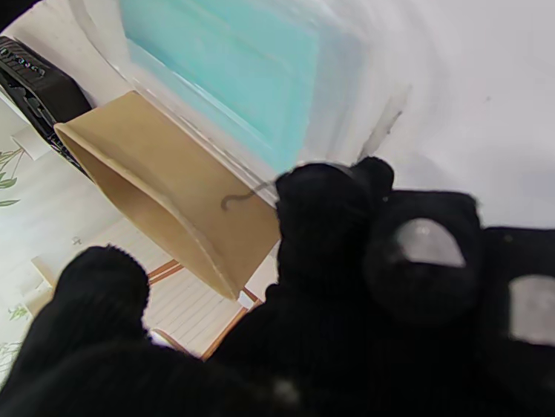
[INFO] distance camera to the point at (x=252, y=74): 16.8 centimetres.
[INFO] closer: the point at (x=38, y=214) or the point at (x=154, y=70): The point at (x=154, y=70).
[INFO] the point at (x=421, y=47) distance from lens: 11.5 centimetres.
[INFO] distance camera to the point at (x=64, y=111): 41.0 centimetres.
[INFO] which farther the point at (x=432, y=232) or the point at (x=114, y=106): The point at (x=114, y=106).
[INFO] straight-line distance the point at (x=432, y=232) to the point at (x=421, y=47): 7.2 centimetres.
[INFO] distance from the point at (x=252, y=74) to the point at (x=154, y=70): 6.7 centimetres.
